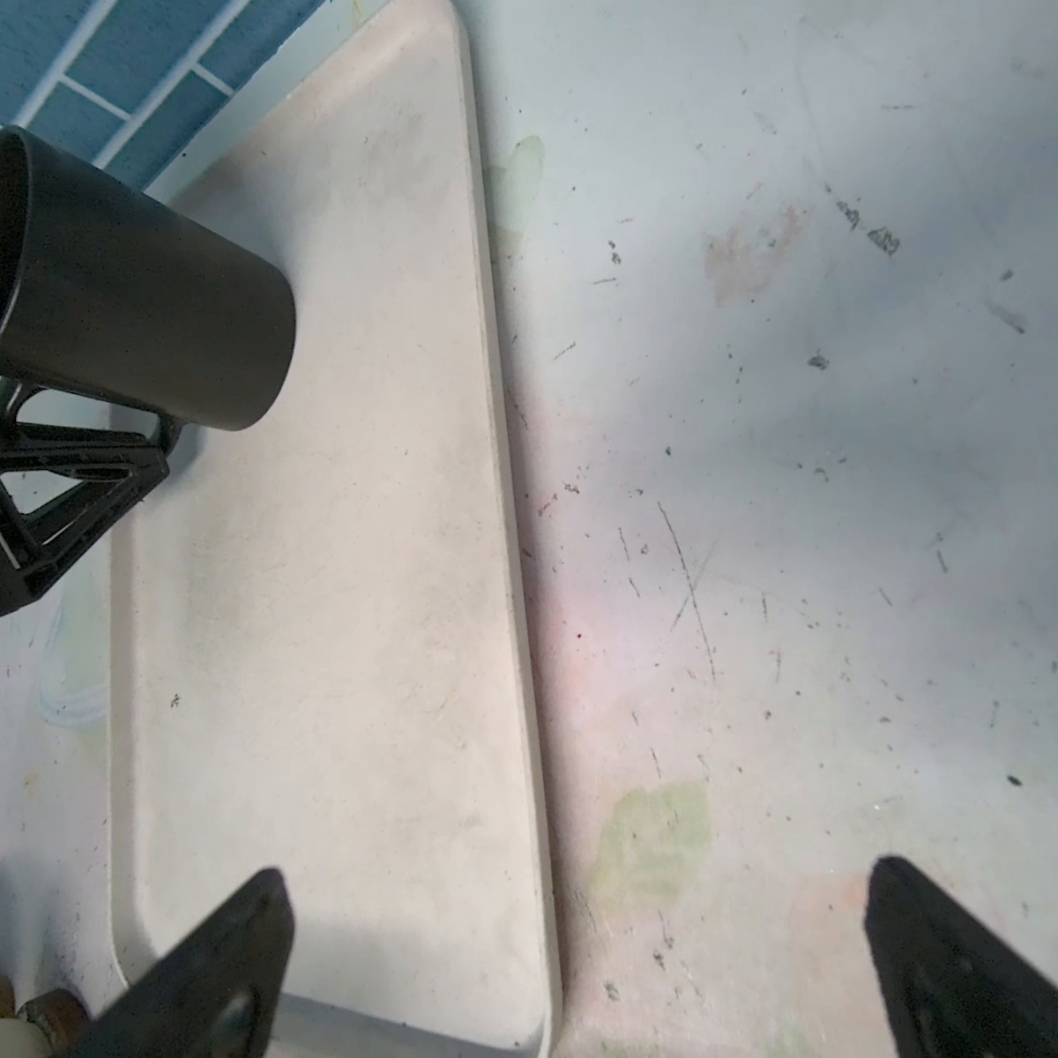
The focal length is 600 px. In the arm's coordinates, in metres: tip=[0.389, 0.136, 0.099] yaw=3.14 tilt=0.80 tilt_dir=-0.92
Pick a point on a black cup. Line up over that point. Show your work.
Black cup: pixel (108, 302)
Going straight down, the gripper lands at: (728, 787)
Offset right in the image ≈ -0.200 m
Offset up in the image ≈ 0.156 m
Image right, in the arm's axes = (cos(yaw), sin(yaw)) = (cos(3.14), sin(3.14)) = (-1.000, 0.002)
Image up, in the arm's axes = (-sin(yaw), cos(yaw)) = (-0.002, -1.000)
Move = offset right * image right + offset up * image up = -0.200 * (-1.000, 0.002) + 0.156 * (-0.002, -1.000) = (0.200, -0.156) m
Target = tip + move = (0.389, 0.136) + (0.200, -0.156) = (0.589, -0.020) m
Distance to move = sqrt(0.200^2 + (-0.156)^2) = 0.254 m
Lined up to begin with (within 0.02 m)? 0.254 >= 0.02, so no
